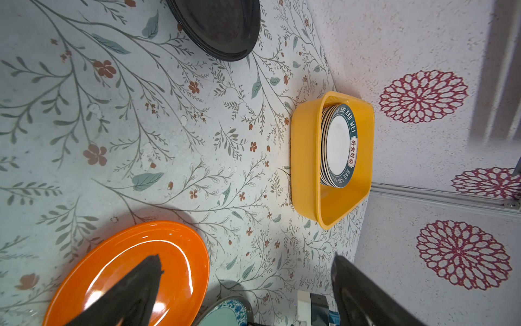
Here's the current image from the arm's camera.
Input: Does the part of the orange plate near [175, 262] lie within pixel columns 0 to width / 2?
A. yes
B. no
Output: A
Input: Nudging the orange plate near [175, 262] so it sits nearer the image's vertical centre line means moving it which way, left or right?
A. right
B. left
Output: A
